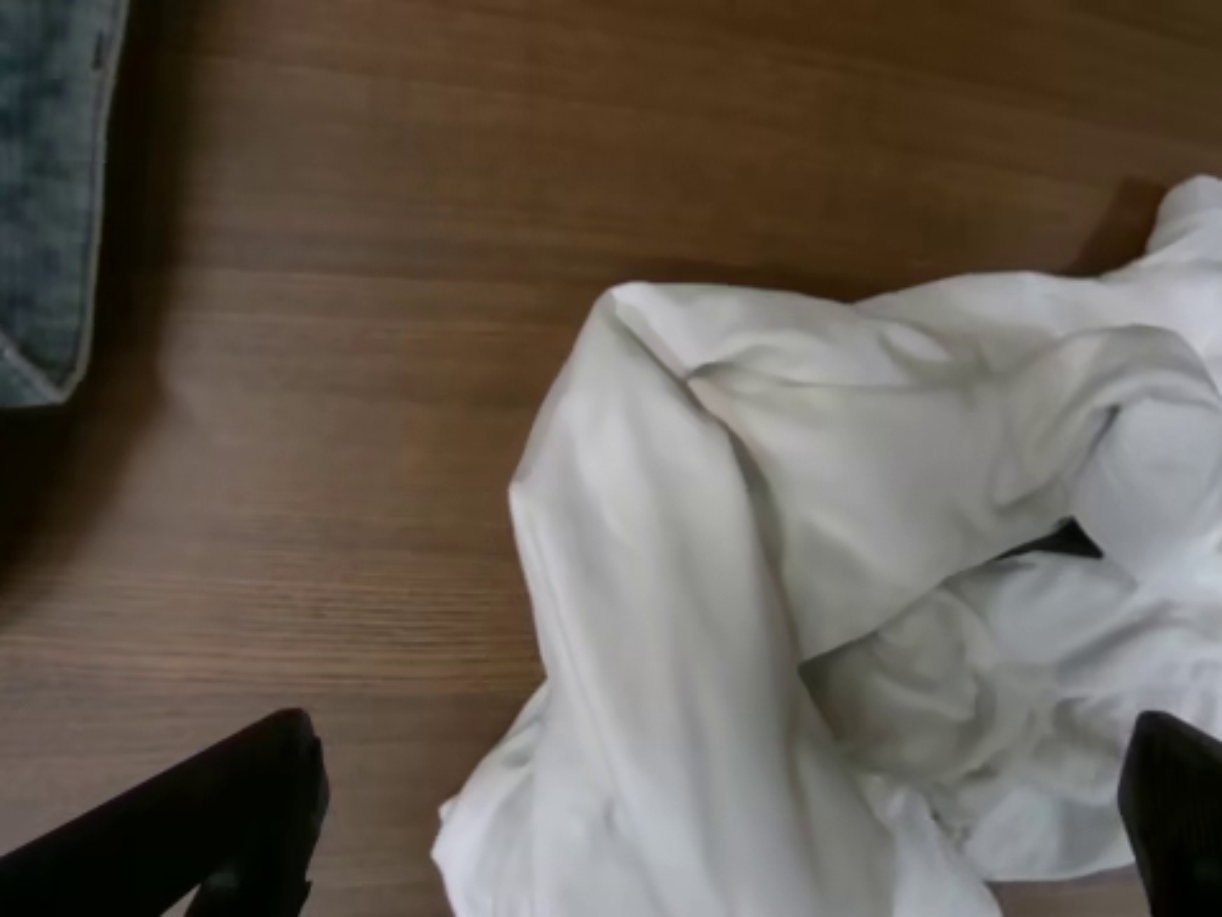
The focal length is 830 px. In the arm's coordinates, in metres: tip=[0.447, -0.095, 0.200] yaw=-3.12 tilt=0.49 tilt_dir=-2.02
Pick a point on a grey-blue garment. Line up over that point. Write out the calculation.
Grey-blue garment: at (11, 54)
Where the gripper would land: (601, 554)
Gap right in the picture ~ -0.163 m
Gap up in the picture ~ 0.142 m
Picture right, in the arm's axes = (cos(yaw), sin(yaw)) = (cos(-3.12), sin(-3.12)) = (-1.000, -0.022)
Picture up, in the arm's axes = (-sin(yaw), cos(yaw)) = (0.022, -1.000)
Move = gap right * picture right + gap up * picture up = -0.163 * (-1.000, -0.022) + 0.142 * (0.022, -1.000) = (0.166, -0.138) m
Goal = tip + move = (0.447, -0.095) + (0.166, -0.138) = (0.613, -0.233) m
Length of the move = sqrt(0.166**2 + (-0.138)**2) = 0.216 m
Lined up to begin with (within 0.02 m)? 0.216 >= 0.02, so no
